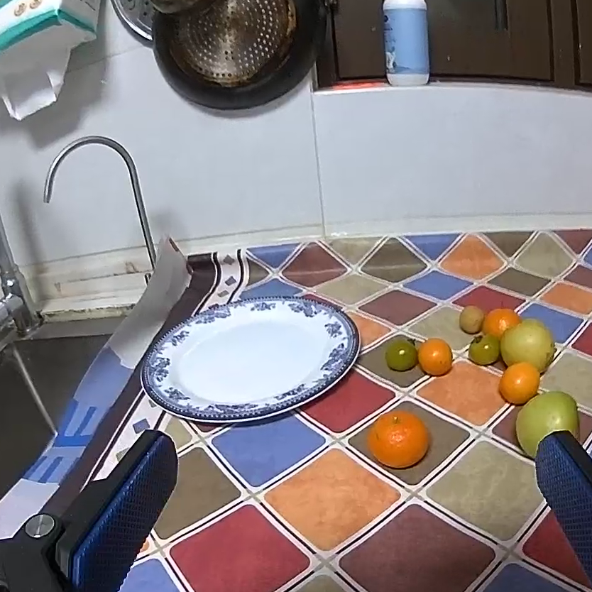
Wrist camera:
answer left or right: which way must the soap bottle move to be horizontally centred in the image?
left
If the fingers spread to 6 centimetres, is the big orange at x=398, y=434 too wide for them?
nope
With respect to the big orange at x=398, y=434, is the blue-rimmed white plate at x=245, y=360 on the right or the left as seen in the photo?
left
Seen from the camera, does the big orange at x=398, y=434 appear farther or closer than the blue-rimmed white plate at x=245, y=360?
closer
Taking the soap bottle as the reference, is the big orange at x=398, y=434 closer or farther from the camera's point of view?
closer
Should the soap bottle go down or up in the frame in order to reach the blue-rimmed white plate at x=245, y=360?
down
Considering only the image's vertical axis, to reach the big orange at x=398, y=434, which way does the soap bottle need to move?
down
